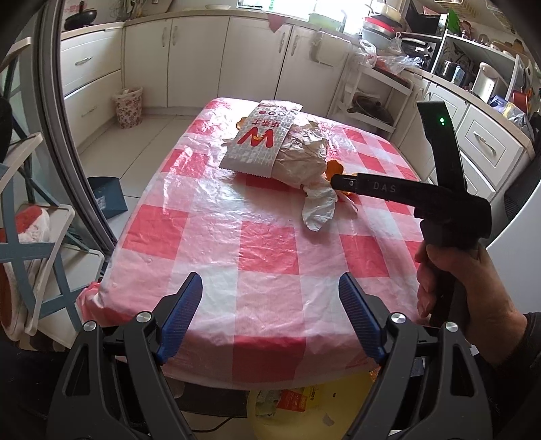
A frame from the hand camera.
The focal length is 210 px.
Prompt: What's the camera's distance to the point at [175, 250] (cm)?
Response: about 17.1 cm

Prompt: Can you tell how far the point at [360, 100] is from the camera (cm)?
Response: about 103.8 cm

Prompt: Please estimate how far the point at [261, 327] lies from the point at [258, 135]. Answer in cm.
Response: about 22.4 cm

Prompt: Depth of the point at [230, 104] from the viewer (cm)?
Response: about 42.6 cm

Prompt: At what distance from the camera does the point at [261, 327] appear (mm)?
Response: about 143 mm

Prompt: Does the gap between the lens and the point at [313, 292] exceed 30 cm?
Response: nope

